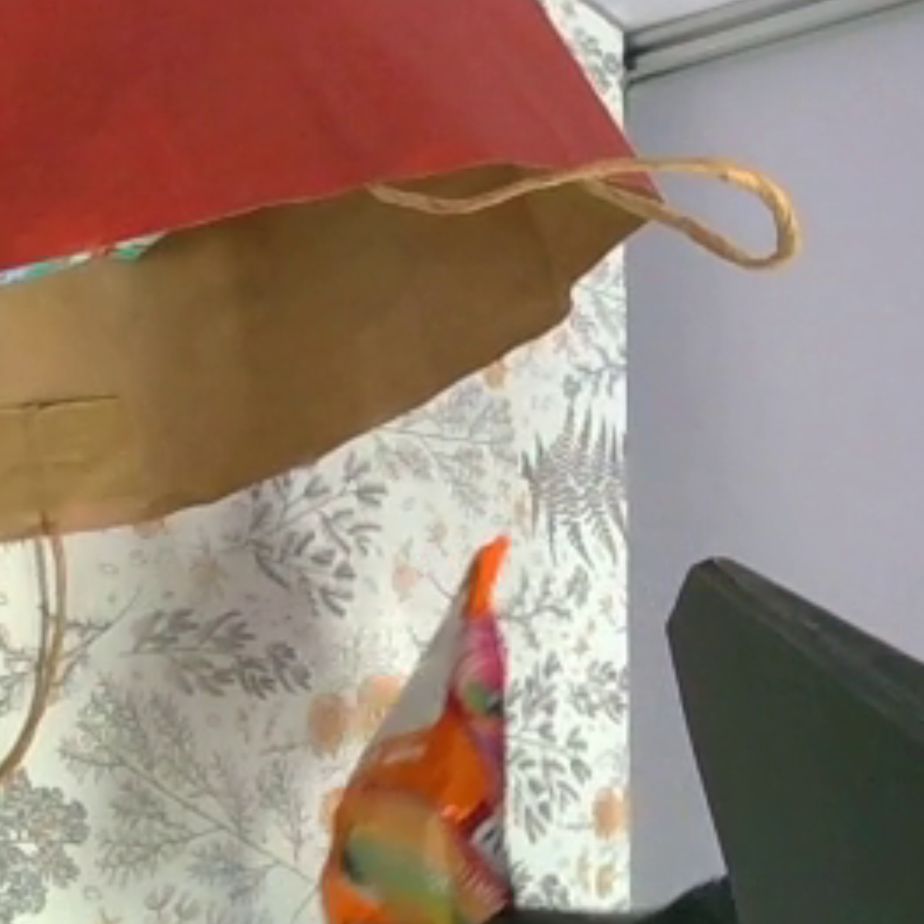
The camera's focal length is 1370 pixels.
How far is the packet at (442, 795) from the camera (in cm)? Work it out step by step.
Physical span: about 5.2 cm
Opposite edges: (343, 797), (501, 795)
Span in the image = sqrt((501 - 343)^2 + (797 - 795)^2) = 158 px
Depth = focal length * physical span / span in the image = 1370 * 5.2 / 158 = 45.1 cm
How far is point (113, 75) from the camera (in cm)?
28.8
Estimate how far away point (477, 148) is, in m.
0.32
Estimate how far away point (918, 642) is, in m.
0.78
